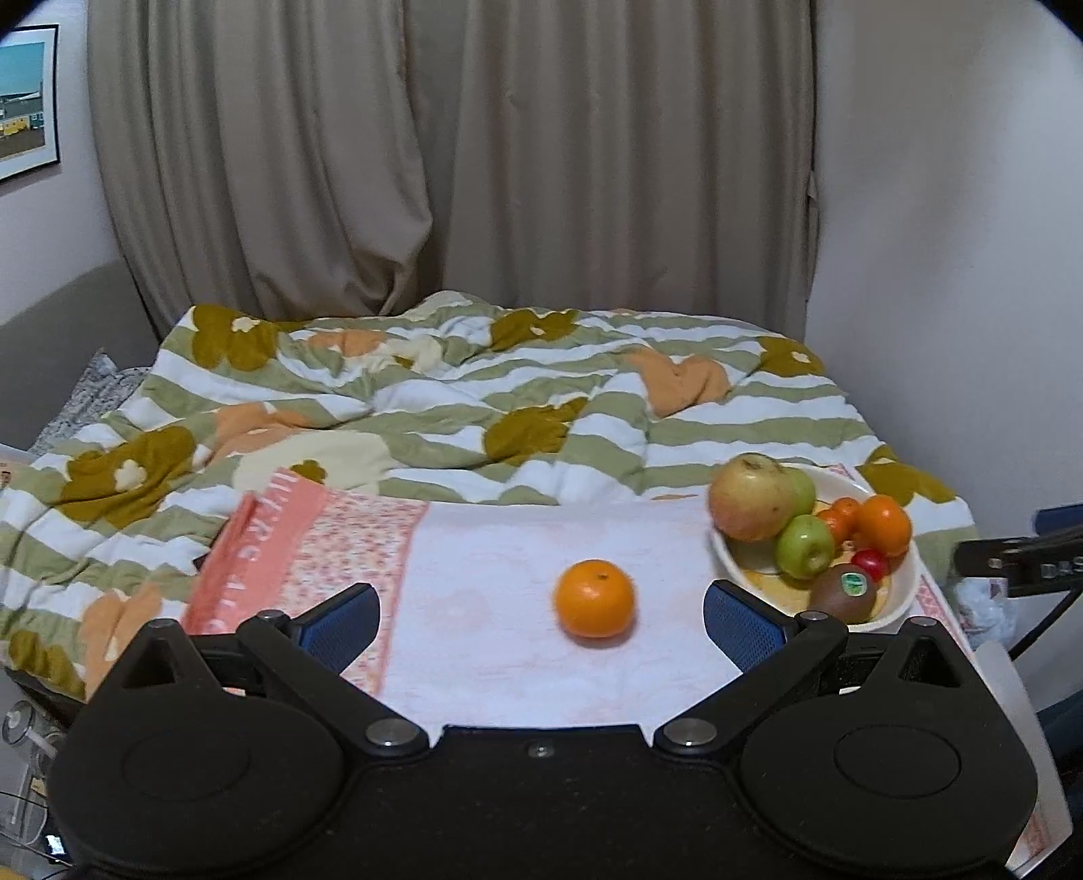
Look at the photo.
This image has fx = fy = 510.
Prompt: is the orange at <595, 594> over 1.1 inches wide
Response: Yes.

Prompt: In this image, which is closer: the green-and-white striped quilt at <460, 399> or the orange at <595, 594>?
Response: The orange.

